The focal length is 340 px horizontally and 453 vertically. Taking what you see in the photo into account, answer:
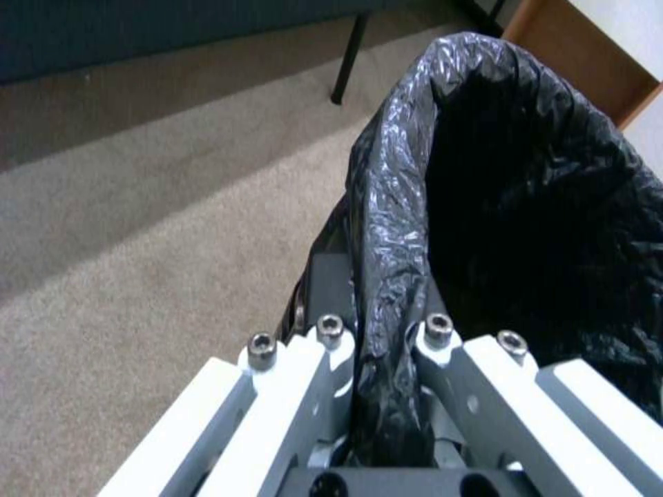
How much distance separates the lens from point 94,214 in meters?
0.464

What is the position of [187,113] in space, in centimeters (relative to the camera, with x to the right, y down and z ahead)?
(-25.6, -17.6, 60.6)

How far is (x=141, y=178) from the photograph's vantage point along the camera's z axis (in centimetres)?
51.5

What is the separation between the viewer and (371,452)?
8.9cm

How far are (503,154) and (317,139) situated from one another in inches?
21.27

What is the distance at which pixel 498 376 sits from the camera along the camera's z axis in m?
0.074

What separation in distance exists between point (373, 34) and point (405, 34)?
14.5 cm

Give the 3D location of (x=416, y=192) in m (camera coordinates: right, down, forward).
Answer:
(0.029, -0.013, 0.114)

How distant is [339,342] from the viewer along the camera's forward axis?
95mm

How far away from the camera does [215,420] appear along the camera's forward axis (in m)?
0.071

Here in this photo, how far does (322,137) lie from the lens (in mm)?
713

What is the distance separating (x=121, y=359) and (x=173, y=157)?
0.856 feet

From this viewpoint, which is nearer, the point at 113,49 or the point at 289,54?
the point at 113,49

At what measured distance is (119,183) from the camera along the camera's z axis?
1.636ft

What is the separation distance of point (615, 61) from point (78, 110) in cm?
133.5

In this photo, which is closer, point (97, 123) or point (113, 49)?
point (113, 49)

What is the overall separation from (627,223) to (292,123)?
1.941ft

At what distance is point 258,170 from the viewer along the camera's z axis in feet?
1.992

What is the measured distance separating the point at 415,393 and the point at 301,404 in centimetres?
3.3

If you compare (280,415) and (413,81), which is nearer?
(280,415)

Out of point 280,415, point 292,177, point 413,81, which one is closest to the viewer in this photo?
point 280,415

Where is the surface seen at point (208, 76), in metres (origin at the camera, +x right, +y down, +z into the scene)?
(-0.241, -0.250, 0.670)

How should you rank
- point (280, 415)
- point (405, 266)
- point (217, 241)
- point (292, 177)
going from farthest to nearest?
point (292, 177)
point (217, 241)
point (405, 266)
point (280, 415)
